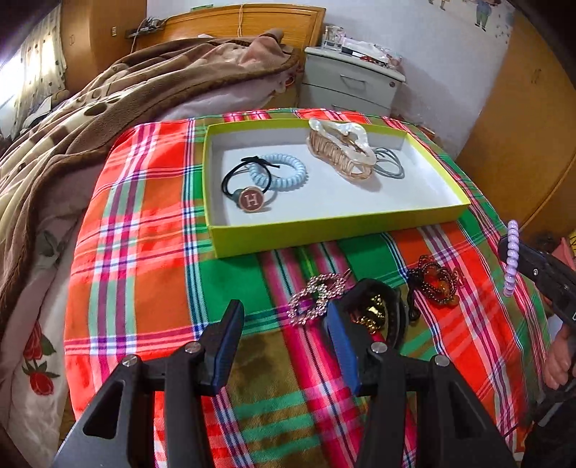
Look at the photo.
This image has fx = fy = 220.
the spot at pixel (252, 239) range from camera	14.2 cm.
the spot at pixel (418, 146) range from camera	24.9 cm.
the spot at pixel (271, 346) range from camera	12.4 cm.
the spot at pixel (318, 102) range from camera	76.8 cm.
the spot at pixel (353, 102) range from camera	72.0 cm.
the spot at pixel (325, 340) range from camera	13.0 cm.
